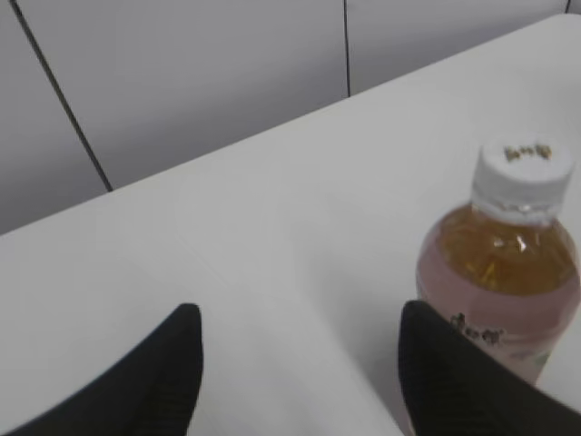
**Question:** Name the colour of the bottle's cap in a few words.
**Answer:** White.

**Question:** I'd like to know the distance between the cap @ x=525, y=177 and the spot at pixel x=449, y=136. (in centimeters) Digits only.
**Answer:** 37.0

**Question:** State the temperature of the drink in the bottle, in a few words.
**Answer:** Can't tell from the photo.

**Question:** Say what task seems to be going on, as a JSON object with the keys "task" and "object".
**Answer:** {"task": "reaching towards a bottle, perhaps to grasp it", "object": "bottle"}

